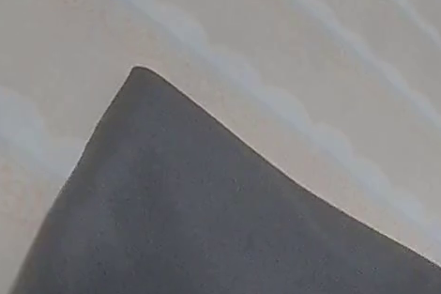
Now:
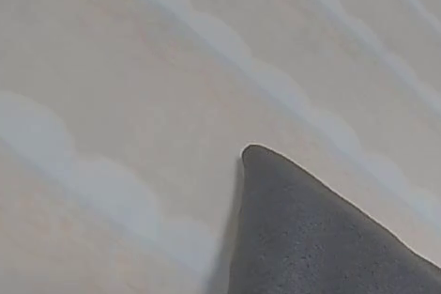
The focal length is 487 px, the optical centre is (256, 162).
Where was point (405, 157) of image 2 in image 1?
[265, 56]
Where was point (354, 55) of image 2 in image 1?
out of view
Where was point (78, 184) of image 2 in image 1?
out of view
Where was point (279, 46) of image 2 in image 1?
out of view
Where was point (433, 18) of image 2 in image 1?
out of view
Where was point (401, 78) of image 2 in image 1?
out of view
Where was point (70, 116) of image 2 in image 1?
out of view
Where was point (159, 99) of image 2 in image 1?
out of view
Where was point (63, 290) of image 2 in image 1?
out of view
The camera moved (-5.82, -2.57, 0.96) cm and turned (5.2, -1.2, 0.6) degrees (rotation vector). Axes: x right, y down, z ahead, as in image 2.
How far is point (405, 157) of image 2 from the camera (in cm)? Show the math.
Same point in image 1: (265, 56)
Lens distortion: small
Without the rotation = (265, 56) rotated by (-5.2, 1.2, -0.6) degrees = (274, 101)
Shift in x = 274 - 405 = -131 px
Pixels from centre = 274 - 256 = 18 px
Depth = (focal length * move right - pixels from centre * move ahead) / shift = (487 * (-5.82) - 18 * 0.96) / (-131) = (-2834.34 - 17.28) / (-131) = -2851.62 / (-131) = 21.8 cm
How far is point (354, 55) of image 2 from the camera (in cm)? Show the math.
Same point in image 1: out of view, so can't triangulate
Estimated depth: about 22.3 cm
